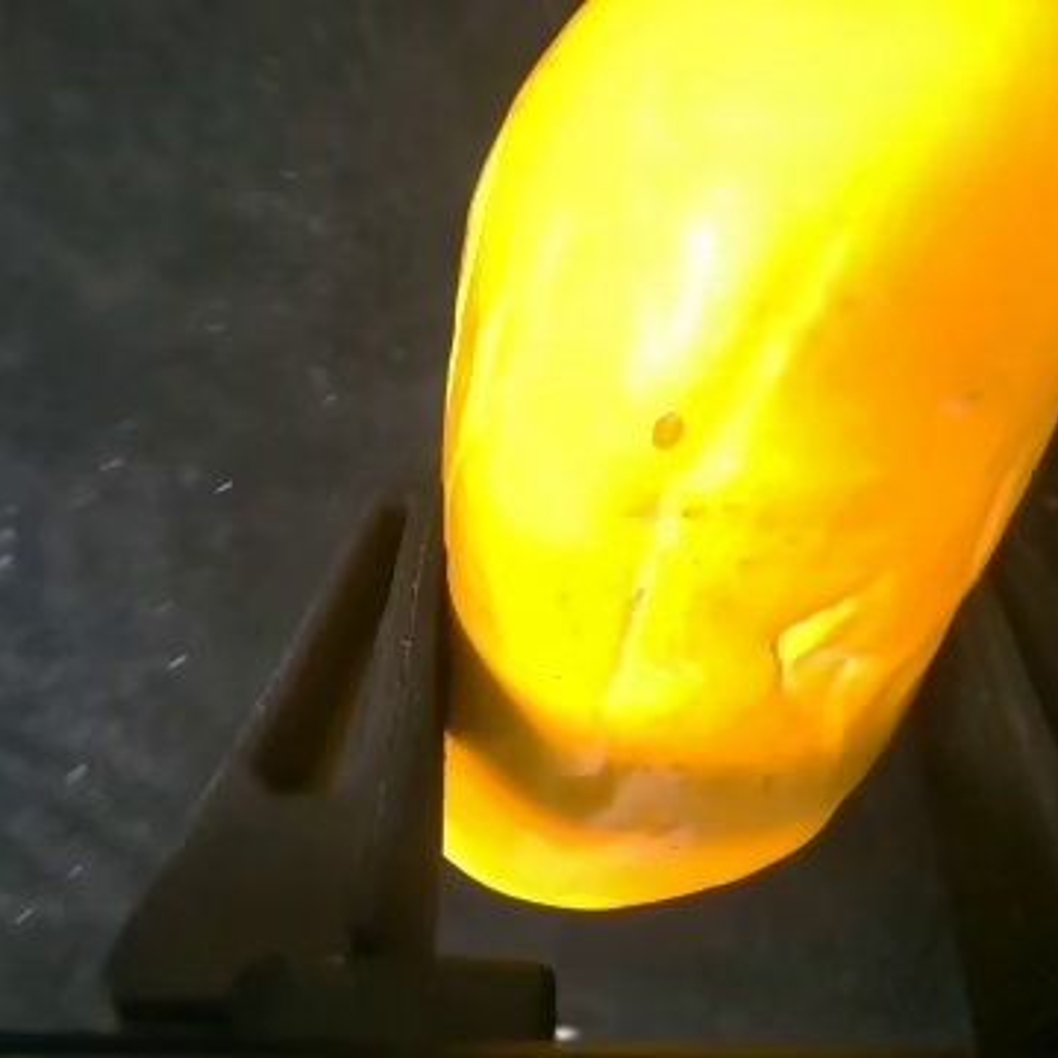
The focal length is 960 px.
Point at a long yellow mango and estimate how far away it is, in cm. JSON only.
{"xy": [800, 207], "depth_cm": 7.8}
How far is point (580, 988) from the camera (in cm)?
20.0
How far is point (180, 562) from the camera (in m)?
0.155
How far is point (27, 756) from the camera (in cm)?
18.0
